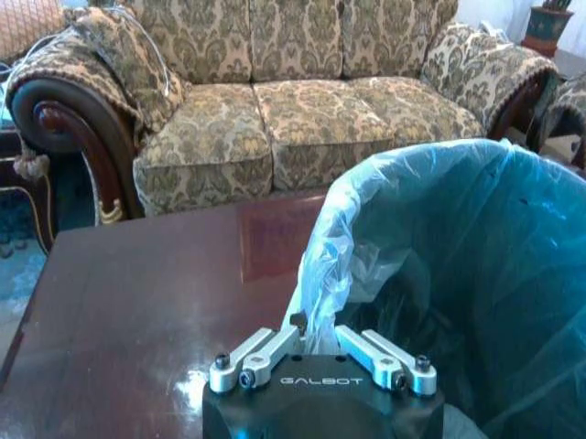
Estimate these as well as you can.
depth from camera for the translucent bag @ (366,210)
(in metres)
about 0.240 m
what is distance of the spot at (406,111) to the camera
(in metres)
about 1.449 m
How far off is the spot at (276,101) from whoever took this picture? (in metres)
about 1.423 m
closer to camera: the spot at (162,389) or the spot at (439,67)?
the spot at (162,389)
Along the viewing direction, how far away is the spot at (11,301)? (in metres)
about 1.202 m
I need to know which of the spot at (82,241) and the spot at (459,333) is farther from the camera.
the spot at (82,241)
